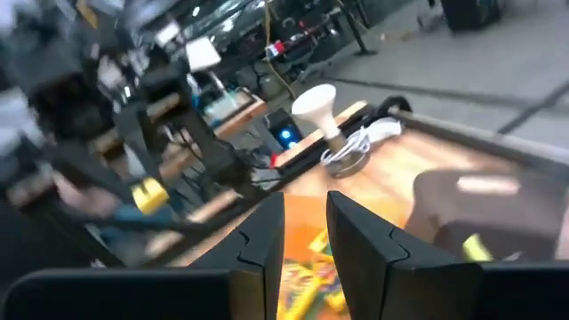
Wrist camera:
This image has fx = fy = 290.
Question: How far do I need to slide sideways to line up with the yellow block located at (151, 196)?
Answer: left 11.9cm

Question: If we only count the gripper's forward direction, how far is the yellow block located at (151, 196) from the fingertips?
Answer: roughly 11.6cm

